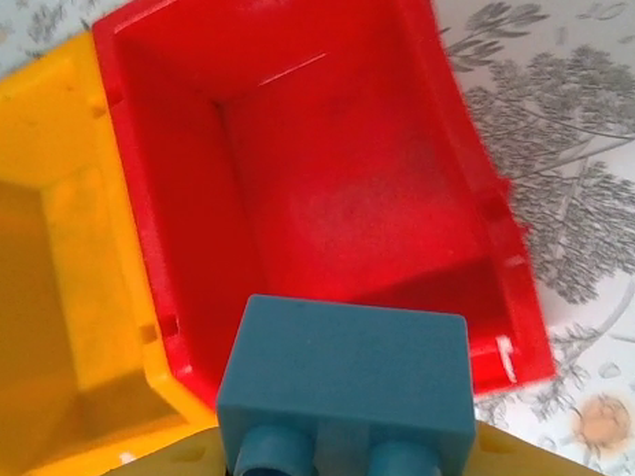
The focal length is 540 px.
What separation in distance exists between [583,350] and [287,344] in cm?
17.9

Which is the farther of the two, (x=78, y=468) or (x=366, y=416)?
(x=78, y=468)

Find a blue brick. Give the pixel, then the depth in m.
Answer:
[347,394], 0.066 m

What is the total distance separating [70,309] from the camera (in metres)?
0.29

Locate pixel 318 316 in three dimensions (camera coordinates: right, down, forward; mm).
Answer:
(0, 11, 75)

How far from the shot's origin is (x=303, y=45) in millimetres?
247

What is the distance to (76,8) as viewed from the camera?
32.1 cm

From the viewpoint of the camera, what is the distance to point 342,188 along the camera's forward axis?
249 millimetres

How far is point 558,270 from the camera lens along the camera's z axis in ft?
0.71

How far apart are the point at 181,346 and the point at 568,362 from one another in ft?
0.49

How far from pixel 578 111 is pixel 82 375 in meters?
0.27

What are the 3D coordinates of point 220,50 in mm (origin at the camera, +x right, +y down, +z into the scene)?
(-42, -81, 233)

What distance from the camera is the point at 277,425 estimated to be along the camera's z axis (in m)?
0.07

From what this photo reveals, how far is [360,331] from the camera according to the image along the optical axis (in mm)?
73

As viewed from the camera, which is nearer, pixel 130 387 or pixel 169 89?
pixel 169 89

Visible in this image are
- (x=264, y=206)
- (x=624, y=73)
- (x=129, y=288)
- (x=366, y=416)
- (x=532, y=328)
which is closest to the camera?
(x=366, y=416)

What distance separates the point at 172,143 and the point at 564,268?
16.7 cm

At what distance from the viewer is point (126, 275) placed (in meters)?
0.19
